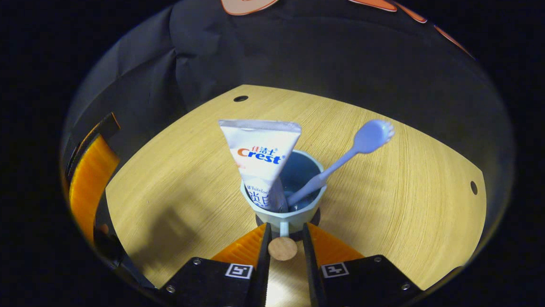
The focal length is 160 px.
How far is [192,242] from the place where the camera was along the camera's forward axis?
0.206m

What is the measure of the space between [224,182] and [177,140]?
0.297 meters

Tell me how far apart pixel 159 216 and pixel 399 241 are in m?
0.489

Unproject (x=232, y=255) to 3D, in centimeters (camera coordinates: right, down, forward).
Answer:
(-3.0, 8.0, 8.1)

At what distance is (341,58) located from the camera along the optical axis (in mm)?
299

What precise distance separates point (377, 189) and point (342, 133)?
184 mm

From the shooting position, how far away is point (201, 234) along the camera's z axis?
21.8 centimetres

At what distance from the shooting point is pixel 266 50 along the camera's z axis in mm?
407

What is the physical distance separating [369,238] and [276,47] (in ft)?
1.962

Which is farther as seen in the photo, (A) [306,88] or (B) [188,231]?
(A) [306,88]

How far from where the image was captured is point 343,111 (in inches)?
16.54

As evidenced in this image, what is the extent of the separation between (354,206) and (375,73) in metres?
0.374

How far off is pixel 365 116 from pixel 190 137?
563 millimetres

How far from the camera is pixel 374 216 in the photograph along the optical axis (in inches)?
7.71

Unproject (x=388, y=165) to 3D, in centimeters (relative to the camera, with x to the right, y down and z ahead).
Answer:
(25.6, 2.6, 26.6)

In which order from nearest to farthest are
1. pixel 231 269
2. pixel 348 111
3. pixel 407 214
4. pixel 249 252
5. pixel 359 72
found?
pixel 231 269 < pixel 249 252 < pixel 407 214 < pixel 359 72 < pixel 348 111

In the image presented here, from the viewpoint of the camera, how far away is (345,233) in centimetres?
19.0

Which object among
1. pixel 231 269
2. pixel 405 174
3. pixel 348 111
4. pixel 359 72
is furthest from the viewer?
pixel 348 111

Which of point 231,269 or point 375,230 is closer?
point 231,269

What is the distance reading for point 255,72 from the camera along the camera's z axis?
52.3 cm

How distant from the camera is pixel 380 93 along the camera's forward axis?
1.031 ft

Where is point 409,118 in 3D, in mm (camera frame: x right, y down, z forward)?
(411, -132, 308)

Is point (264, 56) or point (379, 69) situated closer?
point (379, 69)
